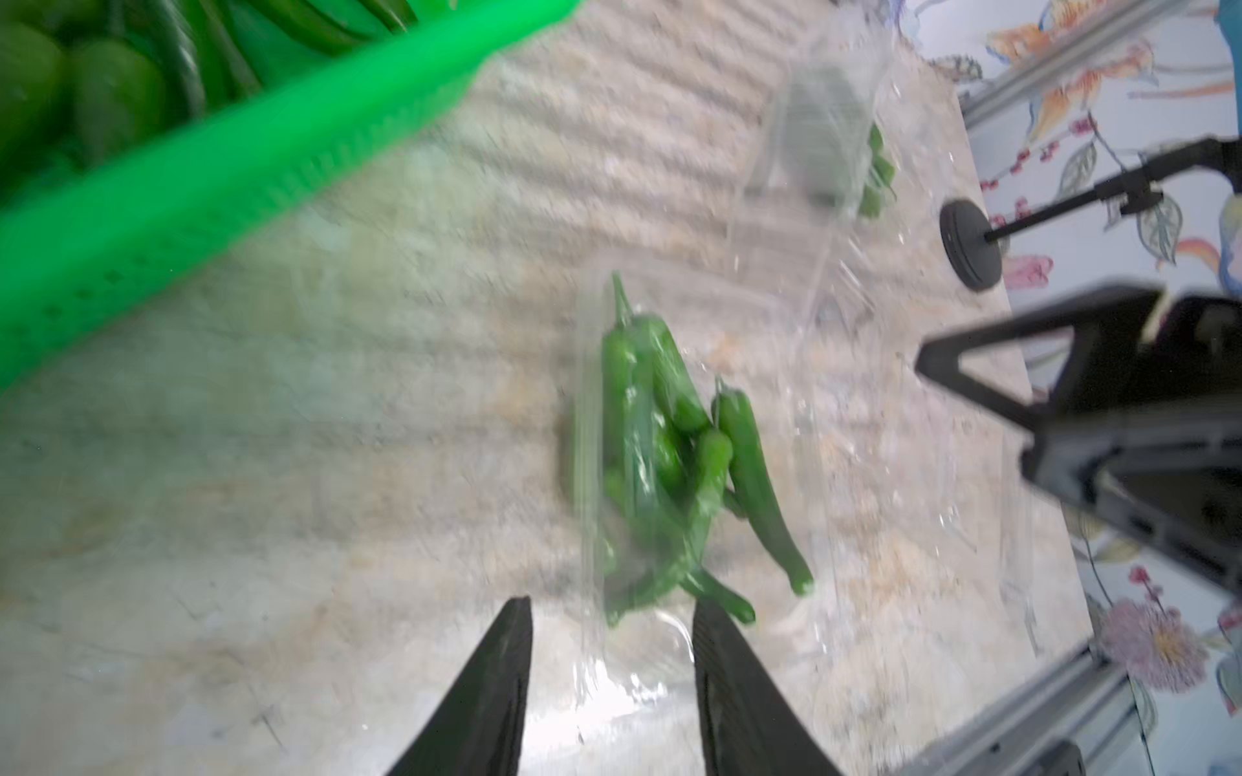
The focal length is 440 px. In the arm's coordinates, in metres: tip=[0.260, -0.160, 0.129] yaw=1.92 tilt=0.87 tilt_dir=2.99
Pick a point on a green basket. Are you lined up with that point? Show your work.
Green basket: at (101, 240)
Going straight down, the gripper lands at: (482, 564)
Error right in the picture ≈ -0.104 m
Error up in the picture ≈ 0.072 m
Picture right, in the arm's axes = (cos(yaw), sin(yaw)) = (cos(1.92), sin(1.92)) = (-0.342, 0.940)
Picture up, in the arm's axes = (-sin(yaw), cos(yaw)) = (-0.940, -0.342)
Move = error right × picture right + error up × picture up = -0.104 × (-0.342, 0.940) + 0.072 × (-0.940, -0.342) = (-0.032, -0.122) m
New position = tip + move = (0.260, -0.160) + (-0.032, -0.122) = (0.228, -0.282) m
Distance to move = √((-0.032)² + (-0.122)²) = 0.126 m
Lined up (within 0.02 m)? 0.126 ≥ 0.02, so no
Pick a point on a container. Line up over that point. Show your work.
Container: at (739, 332)
Going straight down, the gripper lands at: (482, 564)
Error right in the picture ≈ 0.168 m
Error up in the picture ≈ 0.134 m
Picture right, in the arm's axes = (cos(yaw), sin(yaw)) = (cos(1.92), sin(1.92)) = (-0.342, 0.940)
Picture up, in the arm's axes = (-sin(yaw), cos(yaw)) = (-0.940, -0.342)
Move = error right × picture right + error up × picture up = 0.168 × (-0.342, 0.940) + 0.134 × (-0.940, -0.342) = (-0.183, 0.112) m
New position = tip + move = (0.260, -0.160) + (-0.183, 0.112) = (0.077, -0.048) m
Distance to move = √((-0.183)² + 0.112²) = 0.215 m
Lined up already (within 0.02 m)? 0.215 ≥ 0.02, so no
